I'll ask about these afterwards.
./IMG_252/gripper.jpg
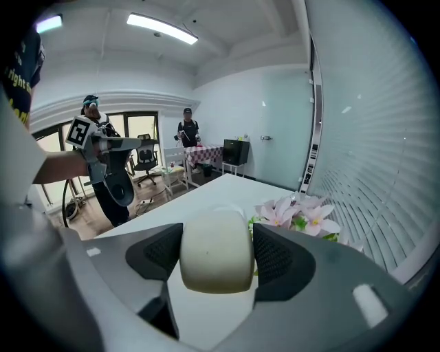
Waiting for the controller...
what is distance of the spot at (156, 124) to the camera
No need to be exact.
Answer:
2.6 metres
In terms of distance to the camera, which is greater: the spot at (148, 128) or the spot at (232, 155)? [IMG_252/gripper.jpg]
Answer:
the spot at (148, 128)
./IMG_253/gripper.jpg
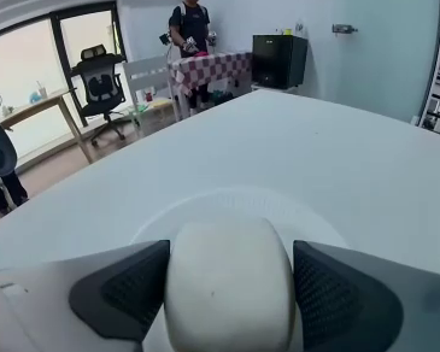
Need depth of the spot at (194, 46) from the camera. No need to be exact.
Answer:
1.7 metres
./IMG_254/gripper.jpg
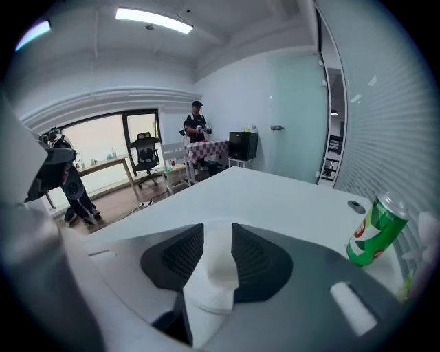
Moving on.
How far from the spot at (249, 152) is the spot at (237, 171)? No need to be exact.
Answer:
1.4 metres
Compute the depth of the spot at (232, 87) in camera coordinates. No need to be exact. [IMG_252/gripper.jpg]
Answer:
2.0 metres
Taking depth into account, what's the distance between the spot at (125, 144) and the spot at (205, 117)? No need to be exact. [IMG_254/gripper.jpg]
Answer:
2.2 metres
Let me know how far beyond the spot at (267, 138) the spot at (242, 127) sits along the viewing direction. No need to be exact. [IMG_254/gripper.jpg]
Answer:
0.3 metres
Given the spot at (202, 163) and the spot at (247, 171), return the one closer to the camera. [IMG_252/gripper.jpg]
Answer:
the spot at (247, 171)
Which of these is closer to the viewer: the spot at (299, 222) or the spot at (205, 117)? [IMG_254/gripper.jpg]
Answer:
the spot at (299, 222)
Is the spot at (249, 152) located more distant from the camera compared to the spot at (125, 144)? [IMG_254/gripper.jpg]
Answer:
nope
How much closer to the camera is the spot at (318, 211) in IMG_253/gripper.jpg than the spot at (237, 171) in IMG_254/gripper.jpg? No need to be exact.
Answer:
0.3 metres
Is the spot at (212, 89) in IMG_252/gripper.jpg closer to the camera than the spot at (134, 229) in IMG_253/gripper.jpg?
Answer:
nope
